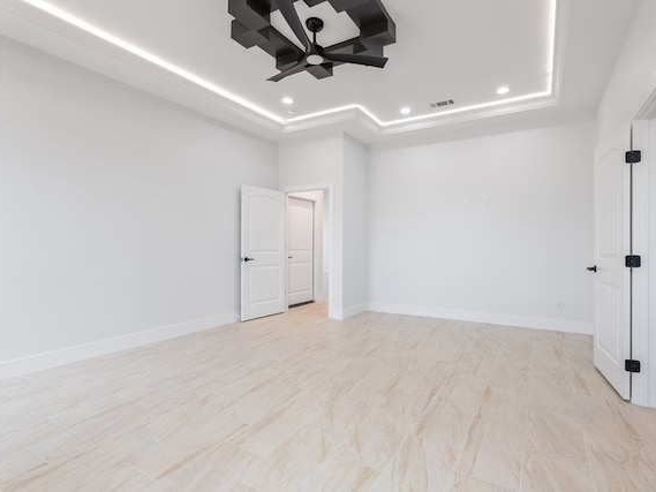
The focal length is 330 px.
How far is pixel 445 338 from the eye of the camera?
13.1 feet

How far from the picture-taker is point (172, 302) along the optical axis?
4161mm

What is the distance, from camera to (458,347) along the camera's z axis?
3645 mm

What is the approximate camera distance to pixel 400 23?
2.79 m

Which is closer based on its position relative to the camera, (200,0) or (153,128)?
(200,0)

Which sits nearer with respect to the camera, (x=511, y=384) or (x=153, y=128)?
(x=511, y=384)

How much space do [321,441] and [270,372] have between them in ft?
3.83

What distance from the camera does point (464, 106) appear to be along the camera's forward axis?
4437 mm

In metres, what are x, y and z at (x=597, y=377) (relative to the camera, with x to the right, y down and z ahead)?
(2.34, 1.14, 2.74)

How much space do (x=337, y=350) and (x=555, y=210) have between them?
3436mm

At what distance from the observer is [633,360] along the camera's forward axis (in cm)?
226

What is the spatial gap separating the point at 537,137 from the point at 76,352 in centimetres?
600

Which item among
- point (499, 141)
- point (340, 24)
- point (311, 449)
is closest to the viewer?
point (311, 449)

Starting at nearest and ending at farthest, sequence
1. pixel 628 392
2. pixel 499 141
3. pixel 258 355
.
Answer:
pixel 628 392 → pixel 258 355 → pixel 499 141

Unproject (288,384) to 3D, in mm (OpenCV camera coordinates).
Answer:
(-317, 1138, 2731)

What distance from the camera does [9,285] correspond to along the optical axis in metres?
2.95

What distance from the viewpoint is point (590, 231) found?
4.09m

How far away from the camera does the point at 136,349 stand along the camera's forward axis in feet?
12.1

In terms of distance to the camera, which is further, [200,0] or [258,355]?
[258,355]

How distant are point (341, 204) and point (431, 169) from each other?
1.56m

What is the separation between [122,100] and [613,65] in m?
4.91

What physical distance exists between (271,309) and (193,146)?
268 cm

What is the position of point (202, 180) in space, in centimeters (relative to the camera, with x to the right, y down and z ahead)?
(-167, -88, 451)
